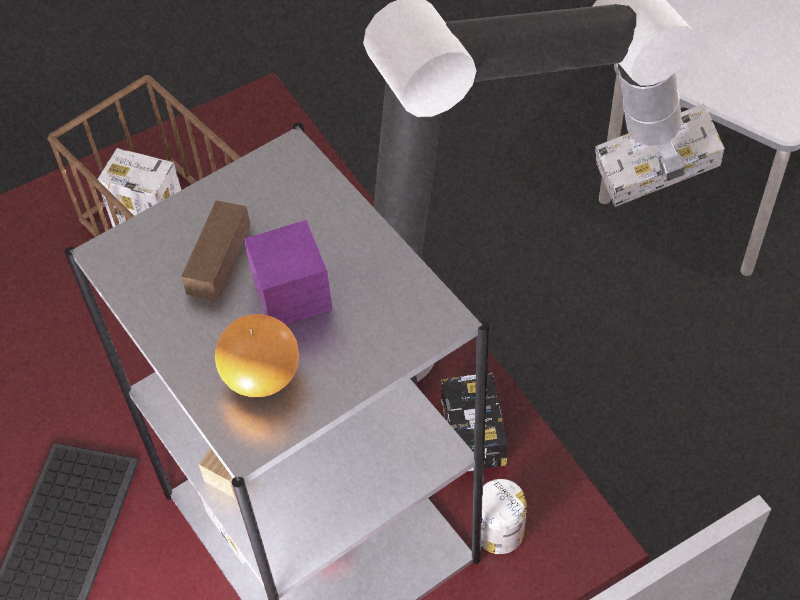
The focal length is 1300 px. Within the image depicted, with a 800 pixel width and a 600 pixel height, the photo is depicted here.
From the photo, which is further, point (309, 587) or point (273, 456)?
point (309, 587)

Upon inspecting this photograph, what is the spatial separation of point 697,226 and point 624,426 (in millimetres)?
584

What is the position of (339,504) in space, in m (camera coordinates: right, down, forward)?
(-0.070, 0.235, 1.493)

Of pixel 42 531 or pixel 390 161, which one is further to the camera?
pixel 42 531

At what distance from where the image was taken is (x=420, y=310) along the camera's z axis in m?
1.302

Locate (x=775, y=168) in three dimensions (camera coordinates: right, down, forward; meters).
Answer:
(0.780, -0.273, 2.699)

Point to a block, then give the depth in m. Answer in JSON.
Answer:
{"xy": [216, 250], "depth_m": 1.315}

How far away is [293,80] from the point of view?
341.5cm

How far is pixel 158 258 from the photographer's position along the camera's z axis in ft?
4.433

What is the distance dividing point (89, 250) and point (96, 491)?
57.2cm

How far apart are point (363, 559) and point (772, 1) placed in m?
1.732

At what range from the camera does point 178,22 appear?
355.6cm

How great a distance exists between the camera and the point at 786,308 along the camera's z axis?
116.17 inches

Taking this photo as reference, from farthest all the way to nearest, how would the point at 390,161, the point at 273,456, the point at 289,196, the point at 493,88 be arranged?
the point at 493,88 → the point at 390,161 → the point at 289,196 → the point at 273,456

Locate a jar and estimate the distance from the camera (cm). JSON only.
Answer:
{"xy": [502, 516], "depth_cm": 168.6}

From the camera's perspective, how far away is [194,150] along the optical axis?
2044 mm

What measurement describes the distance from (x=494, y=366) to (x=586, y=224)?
4.078 feet

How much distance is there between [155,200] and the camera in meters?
1.959

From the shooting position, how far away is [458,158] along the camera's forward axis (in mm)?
3241
